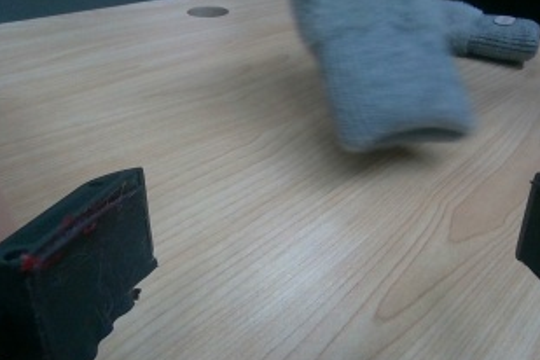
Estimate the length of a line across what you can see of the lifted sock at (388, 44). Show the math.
Physical span ≈ 7.5 cm
Opposite edges: (315, 59), (445, 34)
Span in pixels = sqrt((445 - 315)^2 + (59 - 34)^2) = 132 px
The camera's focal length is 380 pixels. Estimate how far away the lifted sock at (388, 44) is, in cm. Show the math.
Distance from the camera = focal length * physical span / span in pixels = 380 * 7.5 / 132 = 21.6 cm
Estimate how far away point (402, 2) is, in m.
0.209
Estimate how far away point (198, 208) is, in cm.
19.0
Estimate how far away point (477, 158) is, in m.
0.238
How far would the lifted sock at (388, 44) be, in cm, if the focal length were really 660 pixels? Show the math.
Distance from the camera = focal length * physical span / span in pixels = 660 * 7.5 / 132 = 37.5 cm
